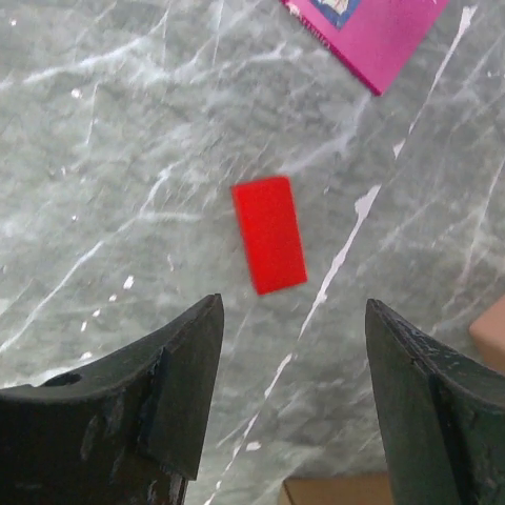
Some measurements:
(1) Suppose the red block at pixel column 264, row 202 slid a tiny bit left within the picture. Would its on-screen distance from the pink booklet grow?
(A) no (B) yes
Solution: (B) yes
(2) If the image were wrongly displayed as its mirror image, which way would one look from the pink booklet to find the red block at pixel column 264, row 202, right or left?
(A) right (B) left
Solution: (A) right
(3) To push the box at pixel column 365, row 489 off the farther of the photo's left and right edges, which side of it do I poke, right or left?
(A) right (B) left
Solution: (A) right
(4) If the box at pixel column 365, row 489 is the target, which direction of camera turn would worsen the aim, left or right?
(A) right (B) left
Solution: (B) left
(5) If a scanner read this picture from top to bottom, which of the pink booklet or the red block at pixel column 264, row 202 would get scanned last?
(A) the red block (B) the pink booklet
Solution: (A) the red block
